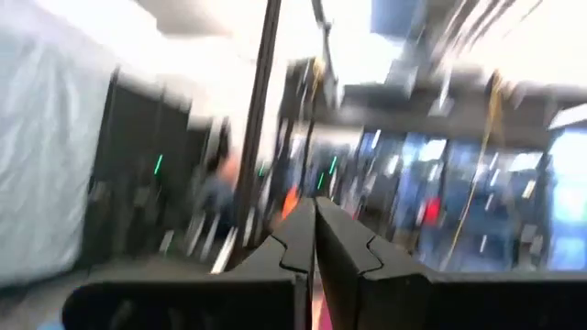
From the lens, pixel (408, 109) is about 407 centimetres away.
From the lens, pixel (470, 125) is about 397 centimetres away.
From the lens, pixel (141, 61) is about 276 centimetres away.
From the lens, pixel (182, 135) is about 343 centimetres away.
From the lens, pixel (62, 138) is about 207 centimetres away.
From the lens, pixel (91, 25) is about 221 centimetres away.
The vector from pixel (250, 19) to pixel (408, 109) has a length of 241 centimetres.
